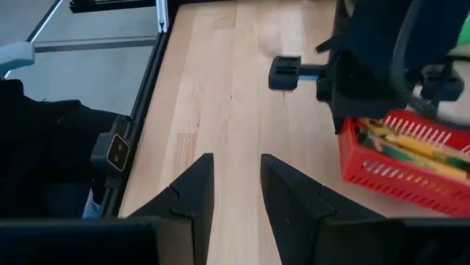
1. Along the line the hand is pointing, how far ahead of the fingertips does the shallow red plastic basket near [405, 182] lie?
12.9 centimetres
2. lateral/vertical alignment correction for the shallow red plastic basket near [405, 182]
Right: 18.6 centimetres, down: 9.6 centimetres
